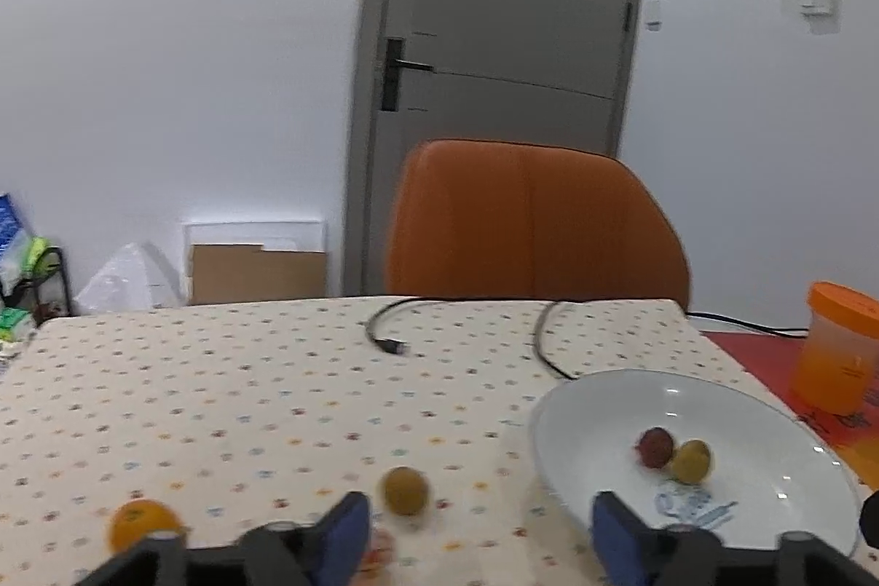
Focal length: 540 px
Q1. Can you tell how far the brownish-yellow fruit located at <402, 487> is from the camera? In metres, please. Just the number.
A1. 0.276

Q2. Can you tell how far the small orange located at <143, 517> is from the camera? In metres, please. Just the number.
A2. 0.207

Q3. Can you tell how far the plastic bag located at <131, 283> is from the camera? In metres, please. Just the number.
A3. 1.320

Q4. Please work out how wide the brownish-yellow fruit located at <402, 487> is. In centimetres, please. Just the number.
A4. 2.5

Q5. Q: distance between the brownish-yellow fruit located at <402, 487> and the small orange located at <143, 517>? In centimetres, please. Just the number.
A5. 13.3

